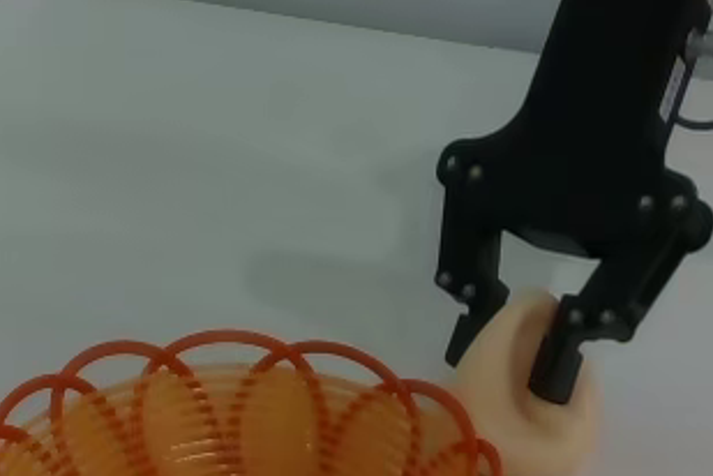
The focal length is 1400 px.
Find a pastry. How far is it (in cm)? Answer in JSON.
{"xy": [545, 428], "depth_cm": 45.7}
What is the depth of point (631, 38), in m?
0.42
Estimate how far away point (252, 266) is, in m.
0.60
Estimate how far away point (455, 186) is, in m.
0.45
